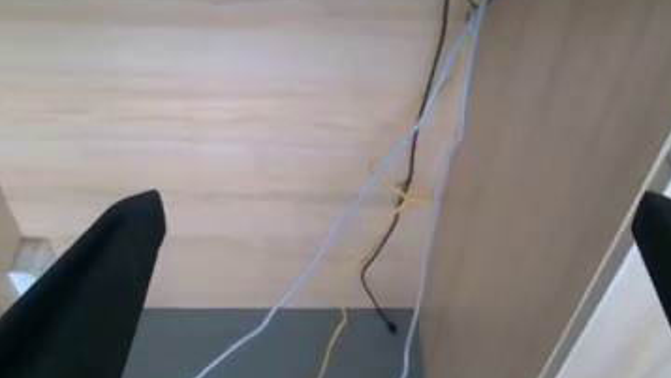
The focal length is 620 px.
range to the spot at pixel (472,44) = 33.3 inches
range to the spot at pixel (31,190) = 40.5 inches
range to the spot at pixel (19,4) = 32.4 inches
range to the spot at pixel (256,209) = 41.9 inches
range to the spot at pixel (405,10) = 32.6 inches
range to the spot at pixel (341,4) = 32.5 inches
